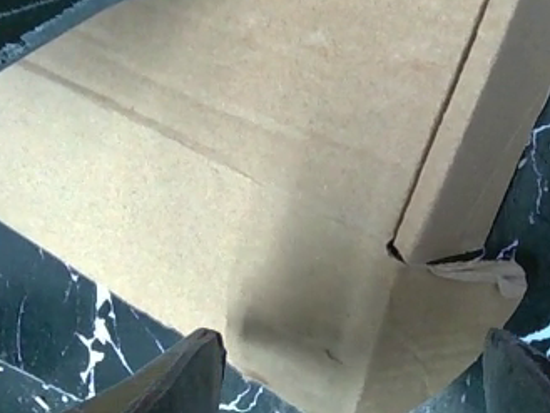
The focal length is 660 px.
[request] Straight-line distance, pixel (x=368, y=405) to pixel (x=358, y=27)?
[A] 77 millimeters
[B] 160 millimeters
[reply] A
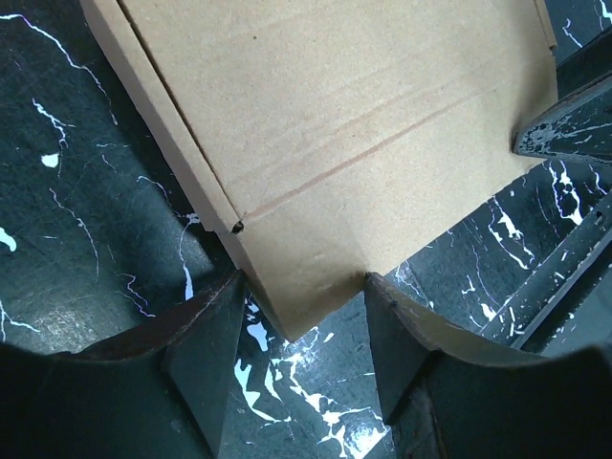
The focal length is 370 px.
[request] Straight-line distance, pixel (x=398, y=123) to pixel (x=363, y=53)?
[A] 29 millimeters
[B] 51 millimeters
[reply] A
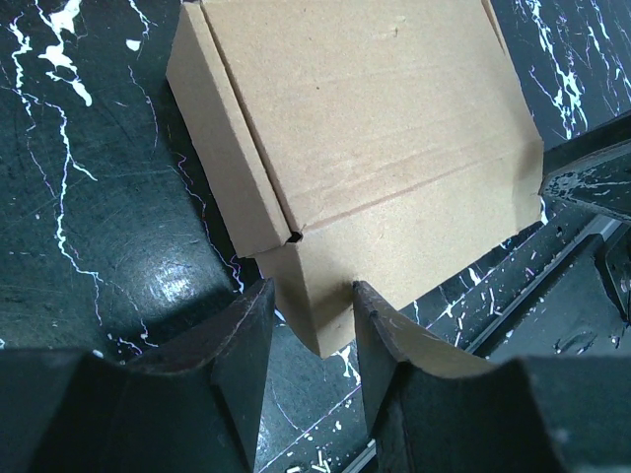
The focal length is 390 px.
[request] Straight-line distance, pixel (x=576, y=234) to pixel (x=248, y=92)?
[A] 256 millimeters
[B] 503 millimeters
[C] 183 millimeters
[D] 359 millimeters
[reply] D
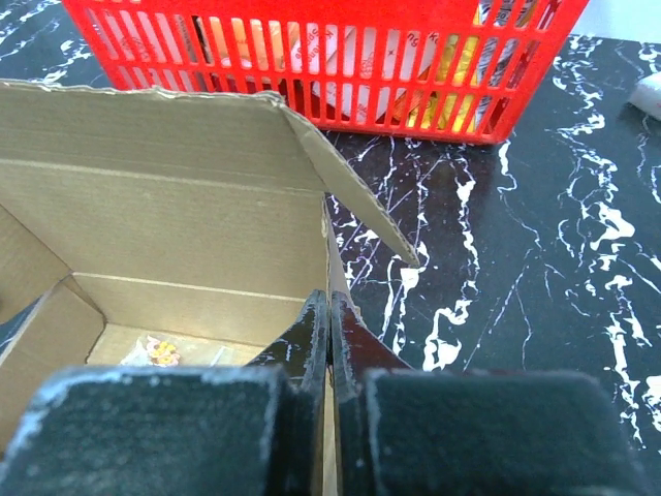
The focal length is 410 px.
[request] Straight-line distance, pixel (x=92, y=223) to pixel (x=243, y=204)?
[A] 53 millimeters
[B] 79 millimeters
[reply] B
